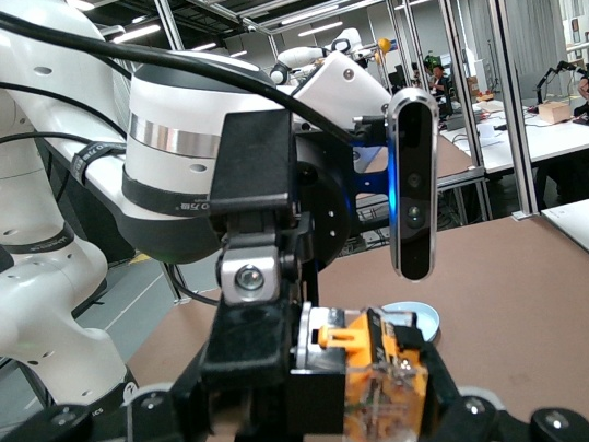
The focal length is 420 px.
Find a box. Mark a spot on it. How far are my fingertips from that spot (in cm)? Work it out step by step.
Where the fingertips would meet: pixel (324, 359), depth ≈ 16.4 cm
Box: pixel (554, 111), depth ≈ 246.3 cm
Forward = object depth - fingertip depth = 246.3 - 16.4 = 229.9 cm
Right of the fingertips ≈ 119.5 cm
Down from the fingertips ≈ -61.1 cm
Total distance = sqrt(forward^2 + right^2 + down^2) = sqrt(229.9^2 + 119.5^2 + (-61.1)^2) = 266.2 cm
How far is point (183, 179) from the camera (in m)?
0.232
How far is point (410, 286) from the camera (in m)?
1.085
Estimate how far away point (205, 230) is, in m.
0.251
